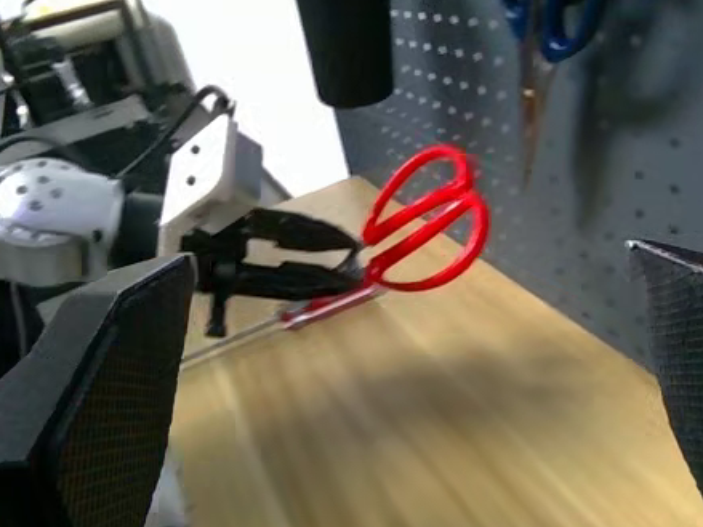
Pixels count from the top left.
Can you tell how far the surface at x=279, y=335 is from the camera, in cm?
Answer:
Along the camera's viewing axis, the surface at x=279, y=335 is 55.5 cm out.
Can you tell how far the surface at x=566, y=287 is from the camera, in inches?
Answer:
The range from the camera to the surface at x=566, y=287 is 17.5 in.
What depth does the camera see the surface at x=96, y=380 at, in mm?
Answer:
The surface at x=96, y=380 appears at a camera distance of 67 mm.
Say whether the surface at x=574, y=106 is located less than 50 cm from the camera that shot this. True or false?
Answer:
True.
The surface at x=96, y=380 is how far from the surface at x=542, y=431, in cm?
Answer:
Taking depth into account, the surface at x=542, y=431 and the surface at x=96, y=380 are 36.4 cm apart.
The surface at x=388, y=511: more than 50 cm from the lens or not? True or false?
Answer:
False.
